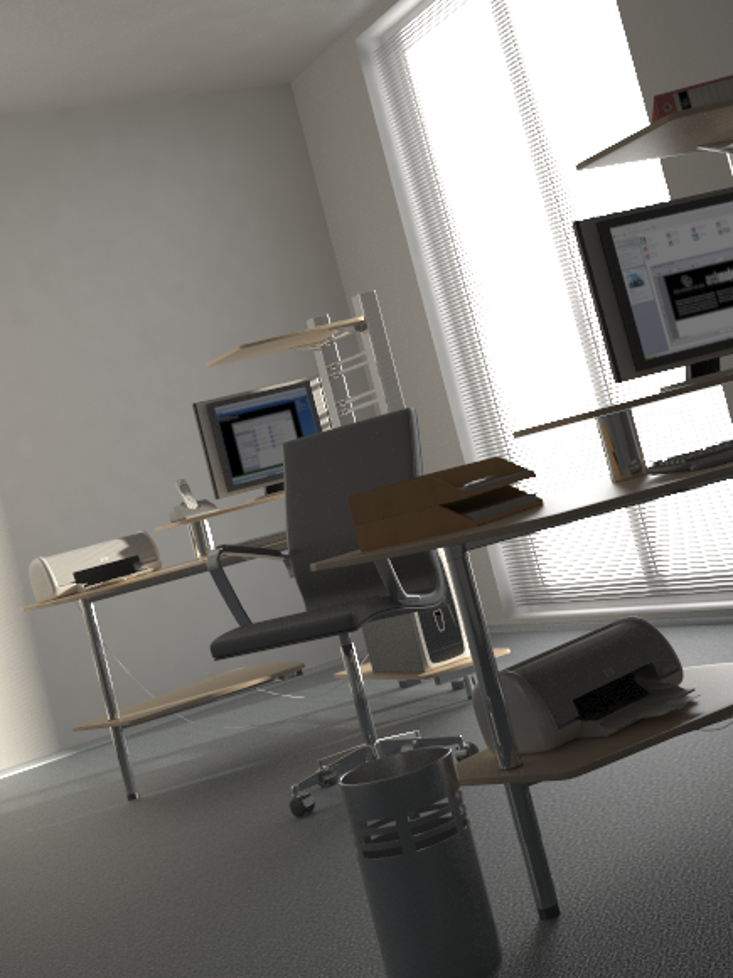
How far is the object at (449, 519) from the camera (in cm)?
301.3
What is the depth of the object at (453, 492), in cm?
301.7
